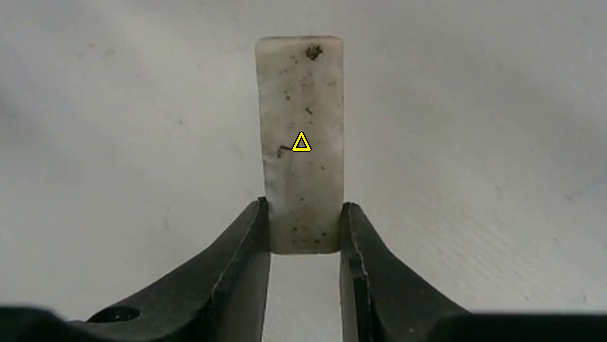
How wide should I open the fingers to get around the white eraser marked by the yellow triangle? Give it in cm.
2
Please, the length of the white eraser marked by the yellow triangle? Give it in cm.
5
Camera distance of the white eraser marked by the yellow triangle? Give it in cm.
13
